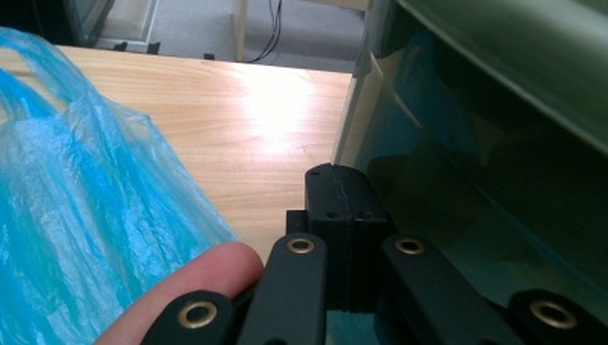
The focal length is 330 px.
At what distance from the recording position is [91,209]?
203mm

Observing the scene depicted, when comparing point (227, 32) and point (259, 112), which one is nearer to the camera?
point (259, 112)

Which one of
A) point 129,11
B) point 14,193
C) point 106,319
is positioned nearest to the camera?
point 106,319

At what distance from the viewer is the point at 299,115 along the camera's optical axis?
0.350 metres

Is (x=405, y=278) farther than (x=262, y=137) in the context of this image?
No

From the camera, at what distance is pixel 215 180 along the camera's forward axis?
0.269 meters

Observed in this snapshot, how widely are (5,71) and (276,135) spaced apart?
23.6cm

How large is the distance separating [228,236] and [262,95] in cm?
18.7

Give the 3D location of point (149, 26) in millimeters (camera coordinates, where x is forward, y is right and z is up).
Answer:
(1655, -773, 727)

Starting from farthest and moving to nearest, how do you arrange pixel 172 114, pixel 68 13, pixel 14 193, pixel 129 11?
pixel 129 11
pixel 68 13
pixel 172 114
pixel 14 193

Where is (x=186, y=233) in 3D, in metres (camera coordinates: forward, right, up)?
(0.213, -0.076, -0.039)

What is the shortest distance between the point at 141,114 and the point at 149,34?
1613 millimetres

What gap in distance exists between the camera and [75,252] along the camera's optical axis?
0.609 feet

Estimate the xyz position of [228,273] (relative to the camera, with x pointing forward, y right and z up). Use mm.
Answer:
(75, -17, -23)

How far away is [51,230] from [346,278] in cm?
18.8

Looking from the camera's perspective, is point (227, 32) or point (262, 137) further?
point (227, 32)

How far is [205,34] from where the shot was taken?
175.2 cm

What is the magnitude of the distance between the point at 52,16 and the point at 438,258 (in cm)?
138.9

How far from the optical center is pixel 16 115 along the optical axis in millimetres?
250

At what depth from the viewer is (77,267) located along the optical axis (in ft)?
0.593

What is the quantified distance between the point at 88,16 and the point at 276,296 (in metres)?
1.633

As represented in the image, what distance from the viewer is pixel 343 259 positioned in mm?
83

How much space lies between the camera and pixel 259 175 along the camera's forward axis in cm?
28.2
